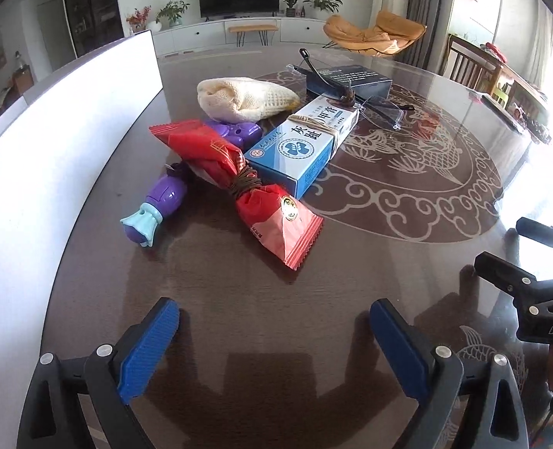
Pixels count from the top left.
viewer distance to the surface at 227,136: 168 mm
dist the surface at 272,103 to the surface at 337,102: 63 mm
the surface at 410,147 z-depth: 208 mm
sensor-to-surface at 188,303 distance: 116 mm
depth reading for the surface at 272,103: 205 mm
